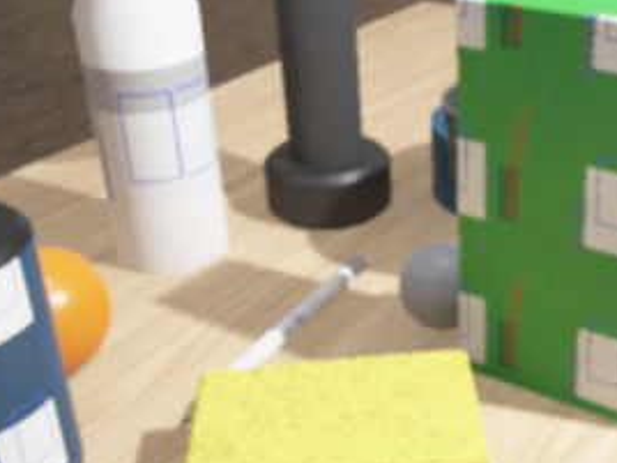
Input: How far away does the pen seen at column 298, row 319 sit from the point where this was shot? A rough figure will do. Tell me briefly.
Output: 489 millimeters, roughly.
Input: Distance of the surface at column 116, row 443 from the lens? A rough figure will do. Tell me briefly.
Output: The depth is 432 millimeters.
Input: Estimate the distance between the camera and the surface at column 217, row 240. A rough figure will do. Answer in a sentence.
Output: The camera is 563 millimeters from the surface at column 217, row 240.
Input: How far off is the pen seen at column 298, row 319 from the surface at column 602, row 183? A rough figure will do. Tell me briefly.
Output: The distance is about 179 millimeters.
Input: At what distance from the camera does the surface at column 433, row 358 appear? A rough figure will do. Tell me briefly.
Output: I'd estimate 401 millimeters.
Input: Say whether the surface at column 381, row 44 is located less than 400 millimeters from the camera that shot this.
Output: No
